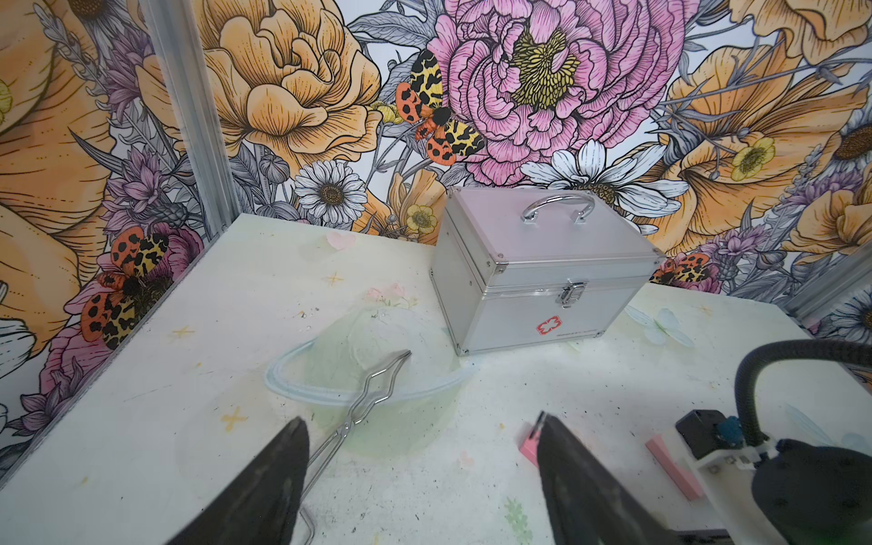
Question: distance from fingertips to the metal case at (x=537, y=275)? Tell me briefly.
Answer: Estimated at 28.7 centimetres.

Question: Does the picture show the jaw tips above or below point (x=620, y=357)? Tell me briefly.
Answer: In the picture, the jaw tips are below point (x=620, y=357).

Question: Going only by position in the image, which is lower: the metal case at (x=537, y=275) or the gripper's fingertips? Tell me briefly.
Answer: The gripper's fingertips are lower in the image.

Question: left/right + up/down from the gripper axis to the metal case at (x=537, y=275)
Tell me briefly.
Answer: Shift 13.1 centimetres right and 8.1 centimetres down.

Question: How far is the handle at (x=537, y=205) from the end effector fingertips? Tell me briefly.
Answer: 34.4 centimetres.

